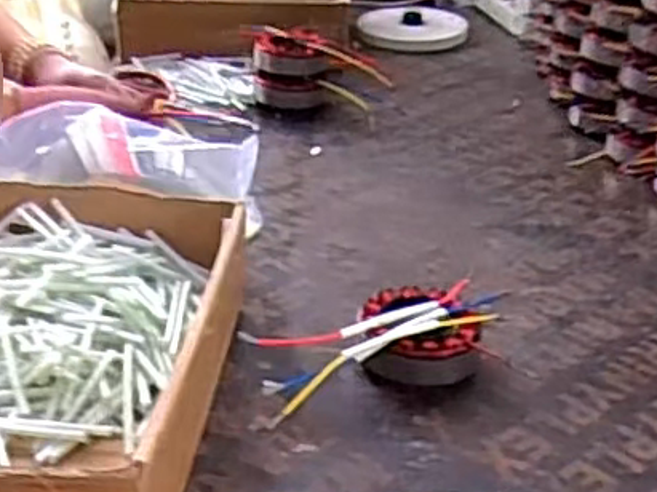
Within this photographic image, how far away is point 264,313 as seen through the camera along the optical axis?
0.719 m

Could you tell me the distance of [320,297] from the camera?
75.0cm

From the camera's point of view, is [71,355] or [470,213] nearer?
[71,355]

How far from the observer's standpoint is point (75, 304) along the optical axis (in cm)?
64.4

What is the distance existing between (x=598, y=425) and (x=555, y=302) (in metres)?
0.157

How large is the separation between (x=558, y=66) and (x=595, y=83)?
0.338ft

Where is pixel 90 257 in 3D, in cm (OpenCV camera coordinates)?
(-17.2, 0.9, 67.5)

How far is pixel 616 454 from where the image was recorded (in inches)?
23.75

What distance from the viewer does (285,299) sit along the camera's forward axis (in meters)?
0.743

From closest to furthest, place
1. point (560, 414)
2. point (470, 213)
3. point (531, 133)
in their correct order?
point (560, 414), point (470, 213), point (531, 133)

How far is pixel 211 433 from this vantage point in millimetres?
603

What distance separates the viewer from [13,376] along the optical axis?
58.8 cm

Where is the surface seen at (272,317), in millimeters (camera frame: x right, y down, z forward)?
(-43, 54, 715)

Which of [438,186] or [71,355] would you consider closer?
[71,355]

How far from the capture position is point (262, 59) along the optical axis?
1.110m

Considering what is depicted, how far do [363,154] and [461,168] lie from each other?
10.6cm

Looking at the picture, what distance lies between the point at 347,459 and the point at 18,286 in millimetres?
255

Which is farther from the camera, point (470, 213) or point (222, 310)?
point (470, 213)

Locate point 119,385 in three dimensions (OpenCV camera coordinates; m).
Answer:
(-0.134, 0.090, 0.597)

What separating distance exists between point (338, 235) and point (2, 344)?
341 mm

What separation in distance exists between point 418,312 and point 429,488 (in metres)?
0.143

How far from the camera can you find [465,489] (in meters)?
0.567

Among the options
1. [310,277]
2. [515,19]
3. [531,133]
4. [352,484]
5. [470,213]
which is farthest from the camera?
[515,19]
